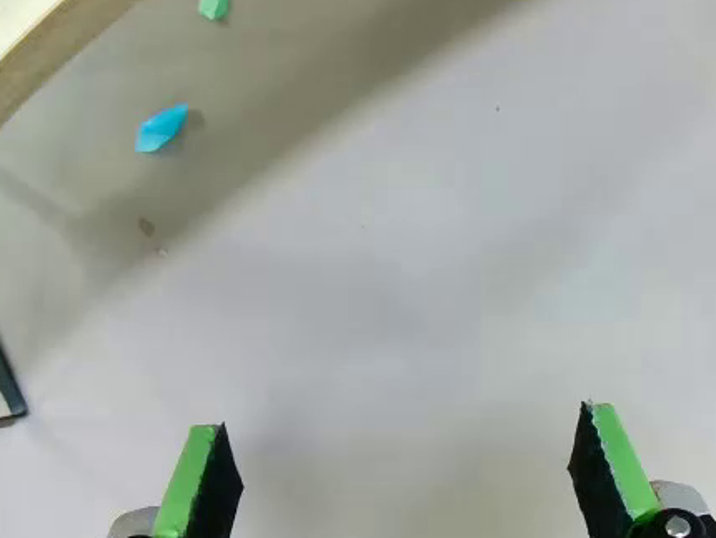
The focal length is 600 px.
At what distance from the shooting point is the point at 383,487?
0.232 meters

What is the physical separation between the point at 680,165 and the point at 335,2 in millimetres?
165

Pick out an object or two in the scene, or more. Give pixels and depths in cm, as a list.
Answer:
- green scrap [213, 4]: 26.2 cm
- blue scrap [164, 129]: 26.1 cm

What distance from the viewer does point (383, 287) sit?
0.239 meters

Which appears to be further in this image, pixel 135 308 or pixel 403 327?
pixel 135 308

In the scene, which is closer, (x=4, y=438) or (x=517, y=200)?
(x=517, y=200)

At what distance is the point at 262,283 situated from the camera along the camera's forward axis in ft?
0.813

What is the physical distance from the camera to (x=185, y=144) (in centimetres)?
26.0

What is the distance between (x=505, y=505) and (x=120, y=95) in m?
0.252

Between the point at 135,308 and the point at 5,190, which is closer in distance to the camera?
the point at 135,308

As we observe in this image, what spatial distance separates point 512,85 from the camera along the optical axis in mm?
235

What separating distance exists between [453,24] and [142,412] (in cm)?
21.7

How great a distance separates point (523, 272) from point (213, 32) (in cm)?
17.6

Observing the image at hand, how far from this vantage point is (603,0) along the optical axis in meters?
0.231

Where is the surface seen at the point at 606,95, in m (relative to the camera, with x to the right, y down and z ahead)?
(0.102, -0.072, 0.228)

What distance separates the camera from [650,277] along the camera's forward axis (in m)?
0.220

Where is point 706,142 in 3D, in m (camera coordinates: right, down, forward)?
(0.144, -0.054, 0.219)

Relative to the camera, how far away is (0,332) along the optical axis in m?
0.272
